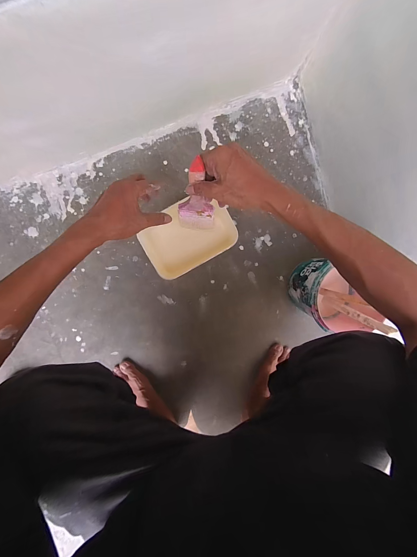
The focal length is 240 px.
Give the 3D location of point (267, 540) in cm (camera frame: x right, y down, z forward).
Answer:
(7.4, 32.8, 29.5)

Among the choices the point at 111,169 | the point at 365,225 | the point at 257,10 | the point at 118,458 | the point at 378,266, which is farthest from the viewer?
the point at 111,169

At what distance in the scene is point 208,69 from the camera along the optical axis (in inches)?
18.33

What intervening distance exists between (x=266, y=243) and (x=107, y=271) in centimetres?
39.3

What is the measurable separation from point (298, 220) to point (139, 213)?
0.226 m

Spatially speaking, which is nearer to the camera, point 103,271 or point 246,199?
point 246,199

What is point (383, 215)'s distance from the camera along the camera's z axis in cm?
44.0

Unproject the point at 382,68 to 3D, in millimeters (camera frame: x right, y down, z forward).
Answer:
(273, -330, 369)

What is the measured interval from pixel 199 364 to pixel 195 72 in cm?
63.5

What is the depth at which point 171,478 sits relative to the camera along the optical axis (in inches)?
12.66

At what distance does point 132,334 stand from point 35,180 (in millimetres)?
411

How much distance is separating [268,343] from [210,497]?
0.351 m

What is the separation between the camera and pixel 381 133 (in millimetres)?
401

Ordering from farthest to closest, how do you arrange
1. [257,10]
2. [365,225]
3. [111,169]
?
[111,169] → [365,225] → [257,10]

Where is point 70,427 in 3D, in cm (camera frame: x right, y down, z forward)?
(-16.0, 17.3, 27.3)

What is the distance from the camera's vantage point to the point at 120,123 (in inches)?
19.15

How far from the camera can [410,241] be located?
40.9cm

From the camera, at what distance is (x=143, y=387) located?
561mm

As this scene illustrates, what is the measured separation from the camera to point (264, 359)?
60.9 centimetres

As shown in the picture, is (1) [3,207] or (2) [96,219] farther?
(1) [3,207]

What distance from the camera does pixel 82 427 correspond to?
0.280 m

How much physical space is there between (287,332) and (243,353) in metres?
0.128

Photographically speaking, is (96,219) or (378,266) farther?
(96,219)
